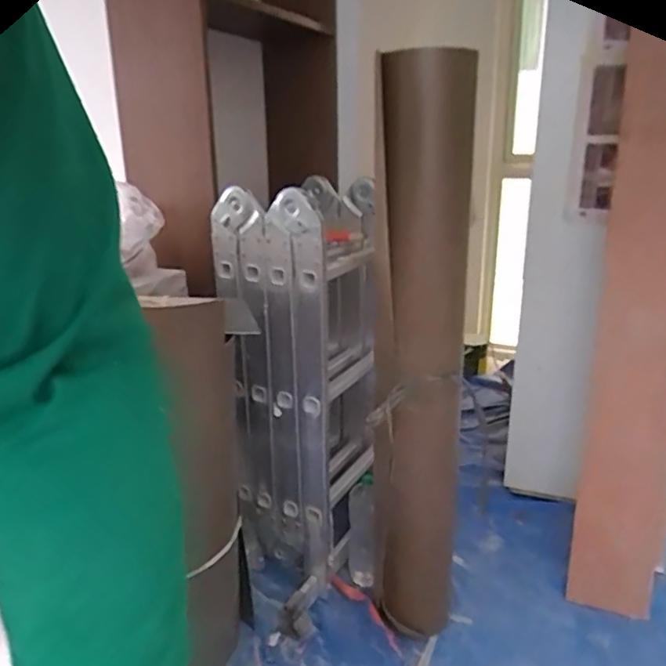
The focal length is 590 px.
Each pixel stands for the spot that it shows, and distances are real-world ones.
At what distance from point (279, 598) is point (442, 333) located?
84.0cm

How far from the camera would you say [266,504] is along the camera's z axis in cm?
143.8

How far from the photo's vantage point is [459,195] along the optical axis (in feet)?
3.270

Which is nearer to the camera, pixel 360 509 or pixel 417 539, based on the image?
pixel 417 539

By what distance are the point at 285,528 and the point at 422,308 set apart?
0.660m

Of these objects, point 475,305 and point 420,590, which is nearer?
point 420,590

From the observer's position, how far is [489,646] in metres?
1.320

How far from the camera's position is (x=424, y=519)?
127.7cm

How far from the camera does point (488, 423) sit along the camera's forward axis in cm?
224.7

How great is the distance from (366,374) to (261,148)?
0.861 m

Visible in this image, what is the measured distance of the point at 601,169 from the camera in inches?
55.74

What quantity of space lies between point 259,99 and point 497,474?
144.4 cm

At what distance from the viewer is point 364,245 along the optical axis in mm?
1431

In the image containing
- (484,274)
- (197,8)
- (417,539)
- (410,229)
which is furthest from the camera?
(484,274)

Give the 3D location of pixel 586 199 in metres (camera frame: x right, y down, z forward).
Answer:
(0.691, -0.364, 1.616)

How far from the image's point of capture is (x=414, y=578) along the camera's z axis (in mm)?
1356

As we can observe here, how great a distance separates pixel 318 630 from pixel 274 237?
89.5 centimetres

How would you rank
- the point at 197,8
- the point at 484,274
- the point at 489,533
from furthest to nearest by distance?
the point at 484,274 > the point at 489,533 > the point at 197,8

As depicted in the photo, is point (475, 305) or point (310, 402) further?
point (475, 305)

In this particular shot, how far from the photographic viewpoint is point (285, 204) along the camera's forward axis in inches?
45.45

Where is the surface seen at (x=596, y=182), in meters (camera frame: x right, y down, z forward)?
(0.665, -0.380, 1.494)

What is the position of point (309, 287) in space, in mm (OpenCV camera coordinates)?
(-46, -90, 1185)

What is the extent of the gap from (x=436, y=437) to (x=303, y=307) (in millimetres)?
373
